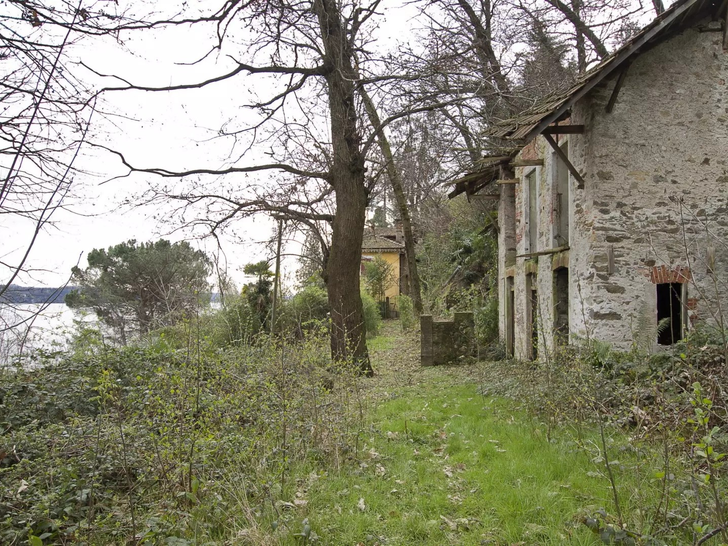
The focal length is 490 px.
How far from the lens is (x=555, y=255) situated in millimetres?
9636

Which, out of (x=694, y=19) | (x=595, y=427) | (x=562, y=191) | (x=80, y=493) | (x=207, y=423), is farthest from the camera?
(x=562, y=191)

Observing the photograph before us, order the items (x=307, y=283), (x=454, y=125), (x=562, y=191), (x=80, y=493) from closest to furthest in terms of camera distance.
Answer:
(x=80, y=493) < (x=562, y=191) < (x=454, y=125) < (x=307, y=283)

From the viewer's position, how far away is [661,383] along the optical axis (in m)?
5.69

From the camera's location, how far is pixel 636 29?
461 inches

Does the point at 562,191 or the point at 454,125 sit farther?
the point at 454,125

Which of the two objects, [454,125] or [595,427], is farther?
[454,125]

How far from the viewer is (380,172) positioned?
1109 cm

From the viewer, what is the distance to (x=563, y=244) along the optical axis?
9.51 metres

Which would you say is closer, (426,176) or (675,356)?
(675,356)

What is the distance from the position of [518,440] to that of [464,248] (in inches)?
532

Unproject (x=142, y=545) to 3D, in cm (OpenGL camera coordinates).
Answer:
(-153, -189, -341)

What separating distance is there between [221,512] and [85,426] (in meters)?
1.77

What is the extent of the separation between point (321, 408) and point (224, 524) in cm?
186

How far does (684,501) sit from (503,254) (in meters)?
10.8

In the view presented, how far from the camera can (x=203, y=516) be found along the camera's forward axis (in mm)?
3966

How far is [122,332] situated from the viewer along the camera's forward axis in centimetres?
1060

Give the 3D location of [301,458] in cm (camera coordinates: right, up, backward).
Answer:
(-68, -201, -529)

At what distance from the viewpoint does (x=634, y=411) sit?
4.62 m

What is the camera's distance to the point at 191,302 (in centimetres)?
842

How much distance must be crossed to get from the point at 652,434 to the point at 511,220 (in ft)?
30.1

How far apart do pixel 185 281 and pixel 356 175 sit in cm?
641

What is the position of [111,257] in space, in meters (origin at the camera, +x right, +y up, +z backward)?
(-11.77, 0.72, -23.08)
